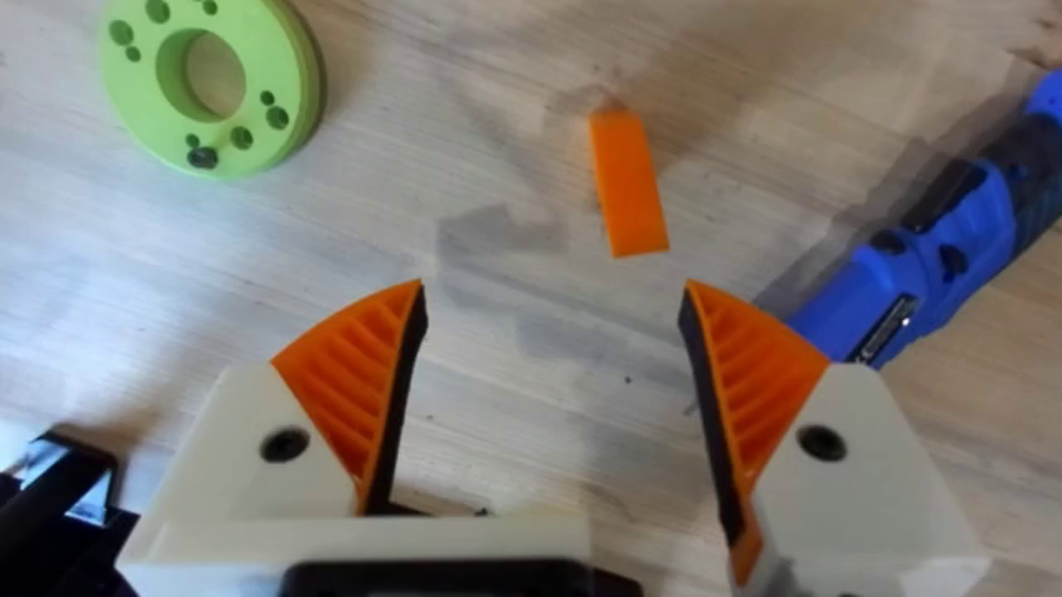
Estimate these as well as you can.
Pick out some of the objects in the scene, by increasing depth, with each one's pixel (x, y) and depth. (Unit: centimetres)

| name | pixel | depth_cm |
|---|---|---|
| black plastic part | [823, 443] | 9.6 |
| orange rectangular block | [634, 221] | 20.8 |
| green plastic ring | [145, 43] | 25.2 |
| black plastic part | [958, 178] | 25.6 |
| black plastic part | [954, 262] | 25.6 |
| black plastic part | [199, 156] | 25.9 |
| blue power tool | [898, 287] | 26.0 |
| black plastic part | [886, 241] | 26.7 |
| black plastic part | [47, 551] | 36.1 |

